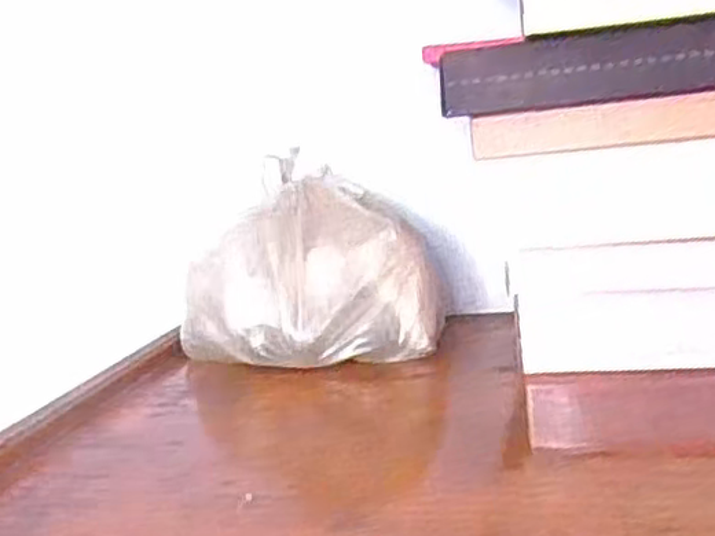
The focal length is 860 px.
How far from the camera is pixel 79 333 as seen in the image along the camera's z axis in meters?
1.278

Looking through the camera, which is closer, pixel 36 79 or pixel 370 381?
pixel 370 381

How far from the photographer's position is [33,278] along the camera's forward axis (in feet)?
4.127

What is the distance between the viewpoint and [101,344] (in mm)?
1284

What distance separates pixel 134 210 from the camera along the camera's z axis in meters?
1.246

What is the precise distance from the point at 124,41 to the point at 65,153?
0.183m

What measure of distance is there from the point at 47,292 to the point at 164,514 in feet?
2.778

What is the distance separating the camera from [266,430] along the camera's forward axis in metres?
0.692

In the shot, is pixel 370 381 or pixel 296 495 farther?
pixel 370 381

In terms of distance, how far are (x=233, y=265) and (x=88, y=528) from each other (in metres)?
0.394

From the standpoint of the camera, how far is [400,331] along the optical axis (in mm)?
786

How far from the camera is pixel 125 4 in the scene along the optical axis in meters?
1.155

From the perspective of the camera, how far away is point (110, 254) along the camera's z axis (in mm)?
1263

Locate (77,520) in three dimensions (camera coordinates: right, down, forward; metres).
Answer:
(-0.165, 0.149, 0.501)

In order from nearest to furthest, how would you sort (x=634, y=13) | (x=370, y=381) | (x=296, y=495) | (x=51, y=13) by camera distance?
(x=296, y=495), (x=634, y=13), (x=370, y=381), (x=51, y=13)

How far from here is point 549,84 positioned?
0.714 m

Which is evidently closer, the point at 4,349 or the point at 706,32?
the point at 706,32

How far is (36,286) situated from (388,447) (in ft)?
2.587

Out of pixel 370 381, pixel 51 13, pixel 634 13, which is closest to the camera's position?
pixel 634 13

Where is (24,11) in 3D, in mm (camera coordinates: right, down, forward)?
(-451, -347, 1147)

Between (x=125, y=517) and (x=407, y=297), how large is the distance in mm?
360

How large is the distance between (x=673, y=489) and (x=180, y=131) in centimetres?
89.6

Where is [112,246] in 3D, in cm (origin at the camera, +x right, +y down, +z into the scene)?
(-36.3, -3.2, 126.1)
